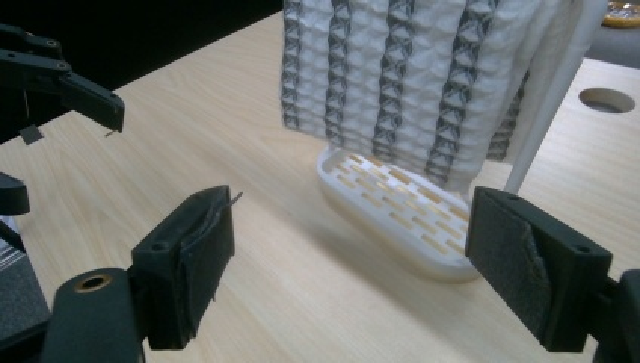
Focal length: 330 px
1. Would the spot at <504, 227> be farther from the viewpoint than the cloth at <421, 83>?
Nope
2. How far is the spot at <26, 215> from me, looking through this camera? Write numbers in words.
Thirty-three centimetres
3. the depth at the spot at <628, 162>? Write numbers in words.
Twenty-nine centimetres
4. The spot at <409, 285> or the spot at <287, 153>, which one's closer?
The spot at <409, 285>
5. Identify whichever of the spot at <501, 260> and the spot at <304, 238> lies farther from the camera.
The spot at <304, 238>
